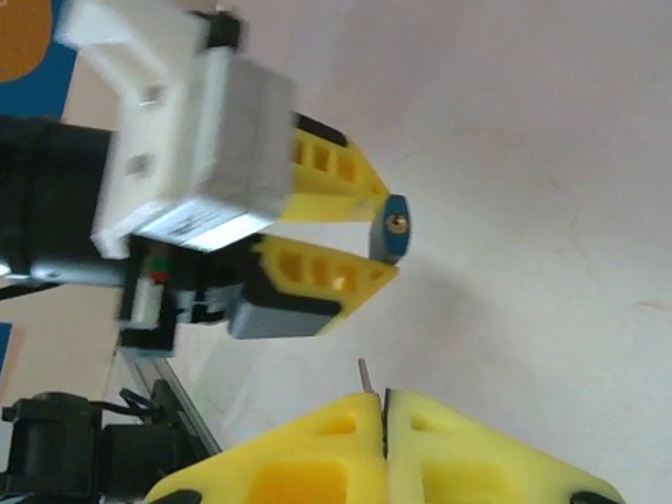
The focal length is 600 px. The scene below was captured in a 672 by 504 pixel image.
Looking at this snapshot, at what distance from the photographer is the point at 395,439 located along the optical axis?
7.6 centimetres

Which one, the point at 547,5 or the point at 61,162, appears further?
the point at 547,5

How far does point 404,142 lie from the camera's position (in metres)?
0.34

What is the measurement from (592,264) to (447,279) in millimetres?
81

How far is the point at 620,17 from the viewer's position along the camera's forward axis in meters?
0.23

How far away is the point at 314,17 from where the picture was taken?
470mm

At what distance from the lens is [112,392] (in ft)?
2.63

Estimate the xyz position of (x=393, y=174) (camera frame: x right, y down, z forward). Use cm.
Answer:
(3.4, -4.5, 34.3)

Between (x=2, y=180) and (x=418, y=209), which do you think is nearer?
(x=2, y=180)

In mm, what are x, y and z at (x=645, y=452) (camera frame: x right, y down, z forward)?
(103, 67, 196)

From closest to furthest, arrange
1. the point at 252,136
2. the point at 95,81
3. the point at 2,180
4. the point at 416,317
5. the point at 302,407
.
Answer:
the point at 252,136 → the point at 2,180 → the point at 416,317 → the point at 302,407 → the point at 95,81

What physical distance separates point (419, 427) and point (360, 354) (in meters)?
0.26

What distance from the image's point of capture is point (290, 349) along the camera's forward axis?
41.5 centimetres

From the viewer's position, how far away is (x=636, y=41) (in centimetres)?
21.8

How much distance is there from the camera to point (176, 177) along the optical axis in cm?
14.0

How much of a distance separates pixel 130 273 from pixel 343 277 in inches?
2.99

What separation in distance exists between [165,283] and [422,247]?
154 mm
